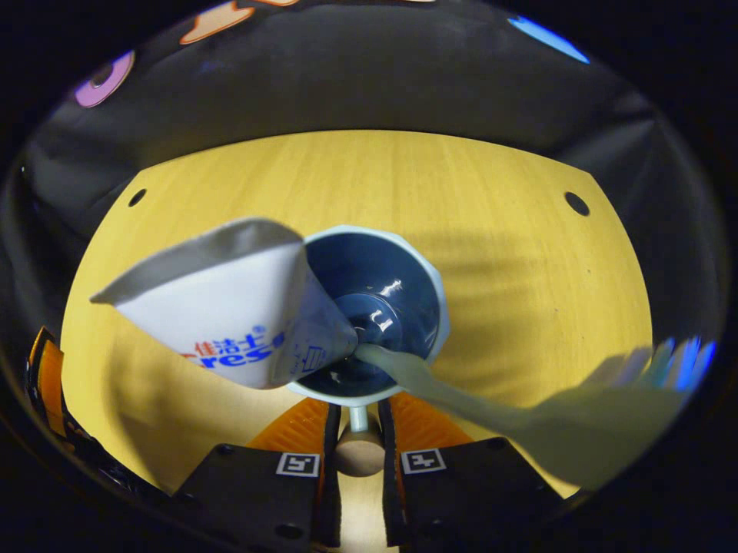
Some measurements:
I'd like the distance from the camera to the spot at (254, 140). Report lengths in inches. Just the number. 11.7
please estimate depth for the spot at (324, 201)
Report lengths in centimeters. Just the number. 22.6
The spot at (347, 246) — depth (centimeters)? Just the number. 10.8
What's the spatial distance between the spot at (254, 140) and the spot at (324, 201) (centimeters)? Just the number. 21.6
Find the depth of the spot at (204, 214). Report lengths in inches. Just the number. 8.9
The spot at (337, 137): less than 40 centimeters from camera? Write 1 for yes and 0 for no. 1
